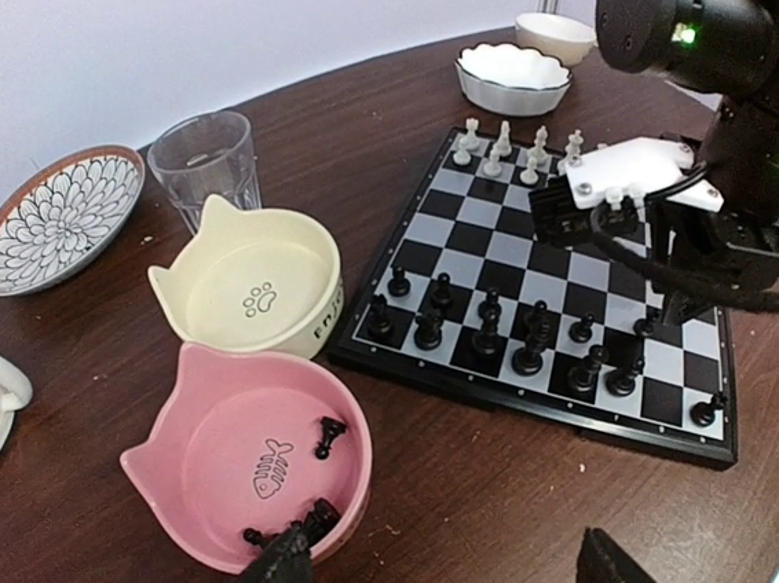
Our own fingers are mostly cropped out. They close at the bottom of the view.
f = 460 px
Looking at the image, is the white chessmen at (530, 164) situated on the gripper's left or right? right
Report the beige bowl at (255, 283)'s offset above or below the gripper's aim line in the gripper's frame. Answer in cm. 2.6 cm down
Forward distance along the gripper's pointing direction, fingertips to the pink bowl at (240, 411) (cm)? 15.1 cm
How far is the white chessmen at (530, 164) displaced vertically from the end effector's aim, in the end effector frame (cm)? 4.8 cm up
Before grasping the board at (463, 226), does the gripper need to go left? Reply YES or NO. NO
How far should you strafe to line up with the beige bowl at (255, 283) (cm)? 14.1 cm to the left
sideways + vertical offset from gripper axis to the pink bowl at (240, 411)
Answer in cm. 12.7 cm to the left, then 7.7 cm down
